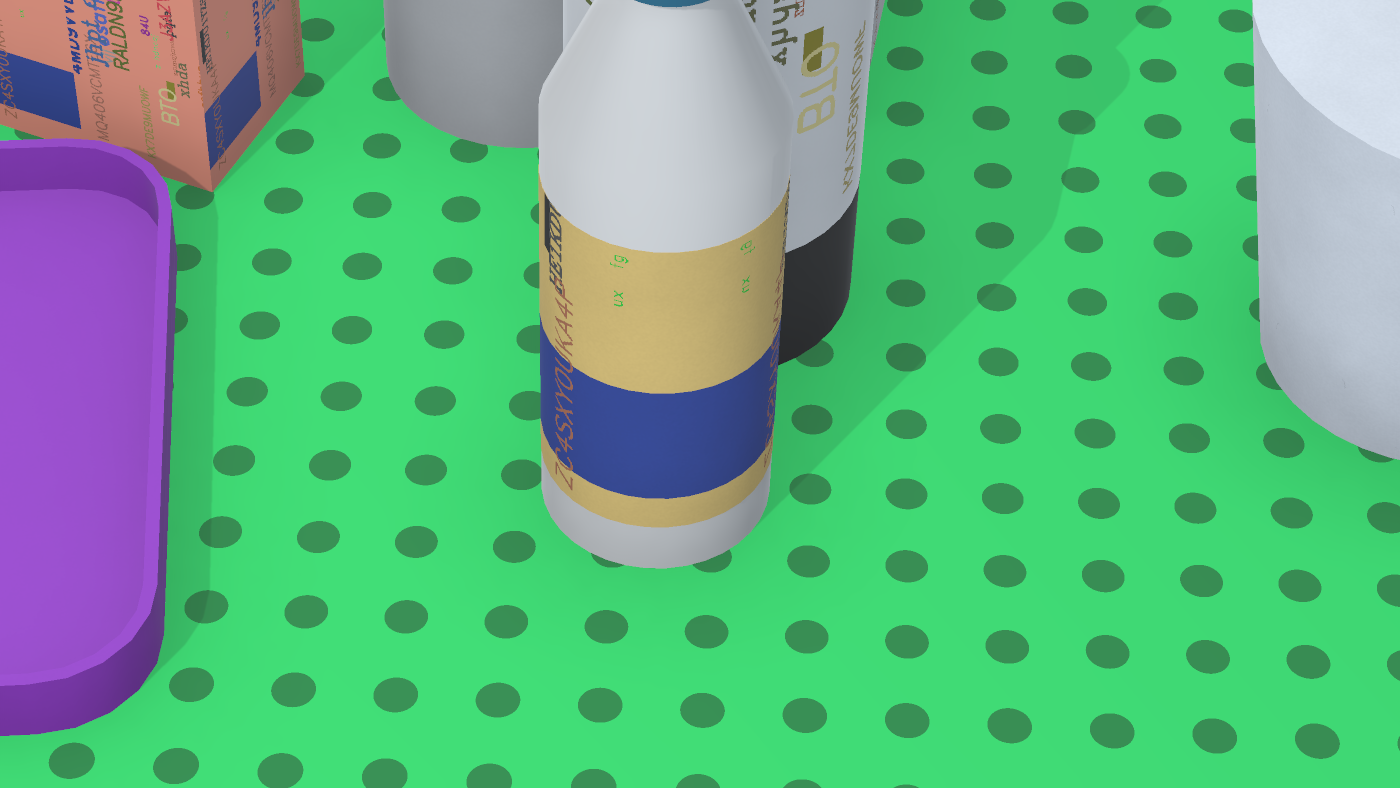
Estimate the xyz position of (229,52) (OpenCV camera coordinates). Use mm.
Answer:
(-124, -90, 875)

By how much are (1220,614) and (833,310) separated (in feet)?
0.432

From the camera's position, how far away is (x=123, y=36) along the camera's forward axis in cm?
86.4

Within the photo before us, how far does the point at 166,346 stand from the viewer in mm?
828

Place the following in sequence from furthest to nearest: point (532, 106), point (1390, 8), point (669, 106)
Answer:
point (532, 106), point (1390, 8), point (669, 106)

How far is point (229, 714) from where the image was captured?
0.769 m

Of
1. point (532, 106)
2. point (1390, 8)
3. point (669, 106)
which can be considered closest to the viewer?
point (669, 106)

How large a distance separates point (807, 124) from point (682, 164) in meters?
0.090

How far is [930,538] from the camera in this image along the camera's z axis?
81.4 cm

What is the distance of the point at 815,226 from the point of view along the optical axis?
2.709 feet

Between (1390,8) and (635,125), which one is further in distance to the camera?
(1390,8)

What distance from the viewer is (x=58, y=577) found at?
2.602ft

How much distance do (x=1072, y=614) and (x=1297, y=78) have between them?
138 millimetres

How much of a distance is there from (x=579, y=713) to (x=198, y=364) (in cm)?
15.0

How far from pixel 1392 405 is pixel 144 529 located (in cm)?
30.8

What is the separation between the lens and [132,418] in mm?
830

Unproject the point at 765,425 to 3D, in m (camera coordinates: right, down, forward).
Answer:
(0.016, 0.008, 0.792)

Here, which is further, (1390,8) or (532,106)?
(532,106)

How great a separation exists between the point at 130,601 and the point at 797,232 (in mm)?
186

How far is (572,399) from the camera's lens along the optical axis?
774mm

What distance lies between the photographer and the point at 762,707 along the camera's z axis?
30.53 inches

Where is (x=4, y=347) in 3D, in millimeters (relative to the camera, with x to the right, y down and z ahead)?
(-177, -12, 846)
